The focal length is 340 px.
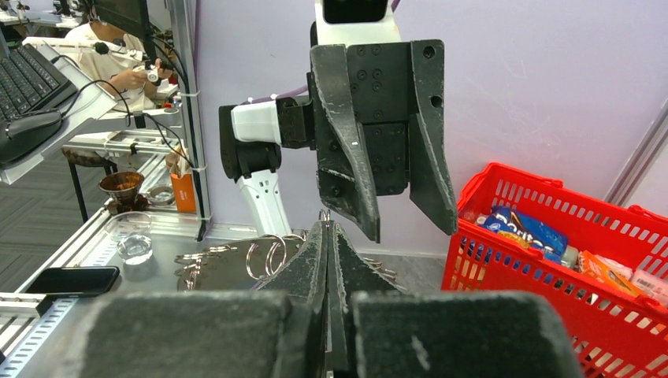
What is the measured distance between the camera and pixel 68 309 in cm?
63.8

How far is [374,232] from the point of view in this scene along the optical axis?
0.533 feet

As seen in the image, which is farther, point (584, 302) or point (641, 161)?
point (641, 161)

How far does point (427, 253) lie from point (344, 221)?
0.855 feet

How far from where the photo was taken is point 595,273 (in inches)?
25.52

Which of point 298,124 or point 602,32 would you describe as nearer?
point 298,124

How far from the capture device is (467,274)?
64.6 cm

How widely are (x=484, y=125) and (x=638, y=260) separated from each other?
422 mm

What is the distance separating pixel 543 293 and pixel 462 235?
159 millimetres

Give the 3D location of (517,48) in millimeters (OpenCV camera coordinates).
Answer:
(372, -284, 676)

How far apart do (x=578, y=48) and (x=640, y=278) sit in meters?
0.489

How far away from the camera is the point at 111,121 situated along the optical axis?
2.171ft

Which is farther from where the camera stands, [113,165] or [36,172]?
[36,172]

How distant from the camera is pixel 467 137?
78.2 centimetres

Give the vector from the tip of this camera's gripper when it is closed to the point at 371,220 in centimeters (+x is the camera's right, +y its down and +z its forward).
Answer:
(2.0, -0.3, 1.2)

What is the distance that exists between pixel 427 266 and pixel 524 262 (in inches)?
12.12

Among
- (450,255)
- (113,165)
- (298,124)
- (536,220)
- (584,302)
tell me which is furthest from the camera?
(113,165)

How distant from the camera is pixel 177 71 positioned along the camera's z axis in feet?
2.181

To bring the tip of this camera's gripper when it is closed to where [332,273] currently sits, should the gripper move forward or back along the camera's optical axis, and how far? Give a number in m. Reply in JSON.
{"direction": "back", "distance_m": 0.059}

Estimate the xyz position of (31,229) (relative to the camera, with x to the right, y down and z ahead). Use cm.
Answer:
(-174.7, 23.1, 194.7)

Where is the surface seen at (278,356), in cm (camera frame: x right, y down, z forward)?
(-0.6, 1.8, 3.6)

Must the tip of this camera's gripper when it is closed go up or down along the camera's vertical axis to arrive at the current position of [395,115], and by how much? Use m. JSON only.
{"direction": "up", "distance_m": 0.067}

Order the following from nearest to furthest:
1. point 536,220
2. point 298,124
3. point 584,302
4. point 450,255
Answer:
1. point 298,124
2. point 584,302
3. point 450,255
4. point 536,220

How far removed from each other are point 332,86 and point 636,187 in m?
0.939

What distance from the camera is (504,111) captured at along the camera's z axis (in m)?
0.747

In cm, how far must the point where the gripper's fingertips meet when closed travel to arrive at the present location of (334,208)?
7.1

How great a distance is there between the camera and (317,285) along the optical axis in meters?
0.081
